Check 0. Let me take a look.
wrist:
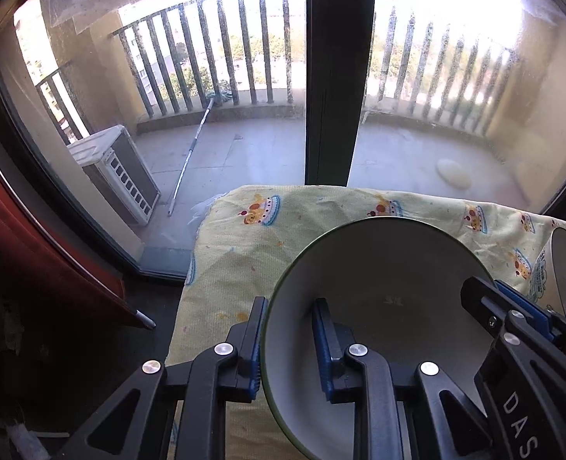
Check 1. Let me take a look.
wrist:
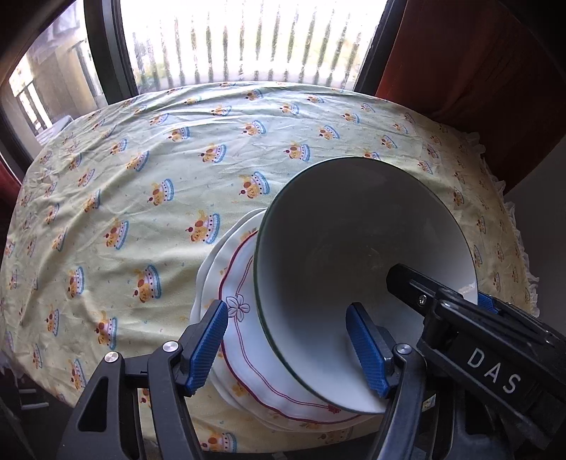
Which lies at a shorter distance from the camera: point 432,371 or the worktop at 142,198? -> point 432,371
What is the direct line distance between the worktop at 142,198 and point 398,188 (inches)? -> 10.7 inches
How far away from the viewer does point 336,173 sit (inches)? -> 4.2 inches
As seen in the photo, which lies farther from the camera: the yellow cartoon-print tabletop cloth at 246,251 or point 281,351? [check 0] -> the yellow cartoon-print tabletop cloth at 246,251
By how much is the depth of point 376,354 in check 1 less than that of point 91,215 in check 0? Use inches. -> 23.9 inches
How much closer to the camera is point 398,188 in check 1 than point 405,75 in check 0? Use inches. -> 6.8 inches
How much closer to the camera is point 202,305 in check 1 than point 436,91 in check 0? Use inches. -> 5.7 inches
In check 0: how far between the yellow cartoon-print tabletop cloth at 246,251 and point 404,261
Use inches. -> 4.5 inches
